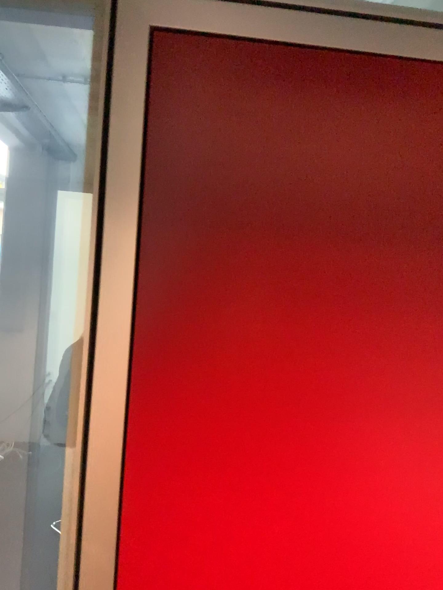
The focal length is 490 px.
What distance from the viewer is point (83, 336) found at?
2.34ft

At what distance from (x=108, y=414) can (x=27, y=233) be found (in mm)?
1774

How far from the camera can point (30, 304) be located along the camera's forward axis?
2268mm

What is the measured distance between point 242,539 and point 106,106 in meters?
0.68

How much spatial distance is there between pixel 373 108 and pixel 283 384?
45cm

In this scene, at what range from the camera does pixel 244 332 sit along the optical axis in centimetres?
74

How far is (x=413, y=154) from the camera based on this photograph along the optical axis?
2.49 ft

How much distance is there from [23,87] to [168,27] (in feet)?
10.2

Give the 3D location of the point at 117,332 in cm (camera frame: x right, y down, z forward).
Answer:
(-15, 6, 72)

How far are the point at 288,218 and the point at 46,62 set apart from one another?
2818 millimetres

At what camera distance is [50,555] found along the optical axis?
3148 mm

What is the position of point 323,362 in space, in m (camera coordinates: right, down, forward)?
(0.16, 0.11, 0.75)

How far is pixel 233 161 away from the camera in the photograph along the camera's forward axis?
73 cm

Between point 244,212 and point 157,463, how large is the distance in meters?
0.40

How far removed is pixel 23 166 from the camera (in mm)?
2252

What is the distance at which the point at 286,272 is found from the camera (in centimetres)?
74

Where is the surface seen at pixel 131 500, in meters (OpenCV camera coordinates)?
(-0.13, 0.31, 0.73)

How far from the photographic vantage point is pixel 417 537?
770 millimetres
